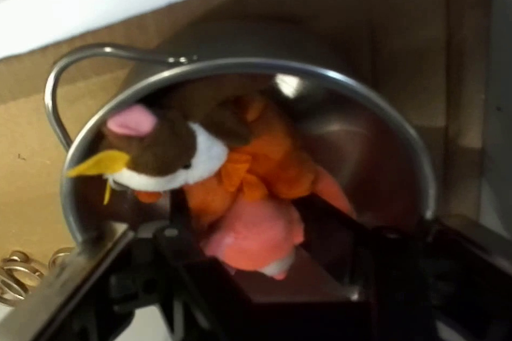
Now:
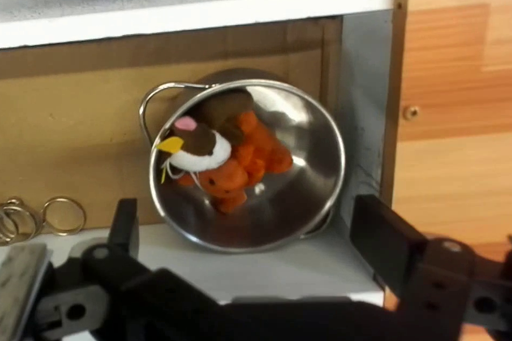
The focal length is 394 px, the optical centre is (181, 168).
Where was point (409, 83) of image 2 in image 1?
out of view
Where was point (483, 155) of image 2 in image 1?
out of view
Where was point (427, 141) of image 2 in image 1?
out of view
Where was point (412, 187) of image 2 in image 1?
out of view
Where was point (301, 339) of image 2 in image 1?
on the gripper
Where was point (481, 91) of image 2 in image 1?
out of view
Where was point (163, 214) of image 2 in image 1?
hidden
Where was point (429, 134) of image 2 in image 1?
out of view
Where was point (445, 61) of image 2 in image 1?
out of view
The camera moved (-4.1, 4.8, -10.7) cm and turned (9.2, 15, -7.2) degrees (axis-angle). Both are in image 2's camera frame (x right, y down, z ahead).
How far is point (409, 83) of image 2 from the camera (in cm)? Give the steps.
Same point in image 1: out of view, so can't triangulate
Depth ≈ 18.4 cm
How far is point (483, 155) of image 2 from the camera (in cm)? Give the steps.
Same point in image 1: out of view, so can't triangulate
Depth ≈ 19.5 cm
